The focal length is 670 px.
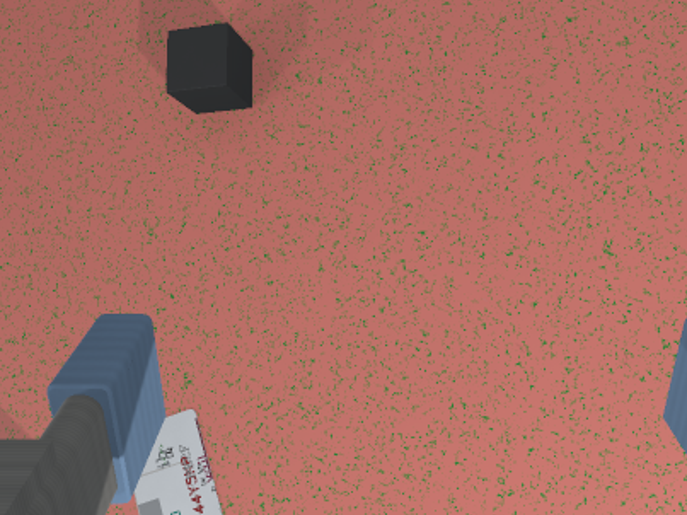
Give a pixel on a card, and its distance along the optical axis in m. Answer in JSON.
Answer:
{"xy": [179, 497], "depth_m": 0.418}

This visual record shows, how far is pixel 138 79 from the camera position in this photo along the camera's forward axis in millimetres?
469

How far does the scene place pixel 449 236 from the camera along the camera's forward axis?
0.40 metres

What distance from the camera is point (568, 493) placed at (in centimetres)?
36.1

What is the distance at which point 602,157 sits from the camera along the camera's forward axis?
14.95 inches

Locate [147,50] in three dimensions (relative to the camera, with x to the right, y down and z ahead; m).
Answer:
(-0.136, -0.144, 0.470)

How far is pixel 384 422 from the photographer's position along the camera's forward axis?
1.286 ft

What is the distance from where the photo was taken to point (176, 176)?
0.45 m

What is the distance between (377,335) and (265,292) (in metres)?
0.08

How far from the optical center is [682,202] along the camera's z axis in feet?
1.20

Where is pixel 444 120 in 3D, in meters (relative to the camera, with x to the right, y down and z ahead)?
(0.061, -0.083, 0.407)

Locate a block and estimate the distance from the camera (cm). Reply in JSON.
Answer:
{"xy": [208, 69], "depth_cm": 40.9}

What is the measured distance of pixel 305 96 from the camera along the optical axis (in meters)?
0.43
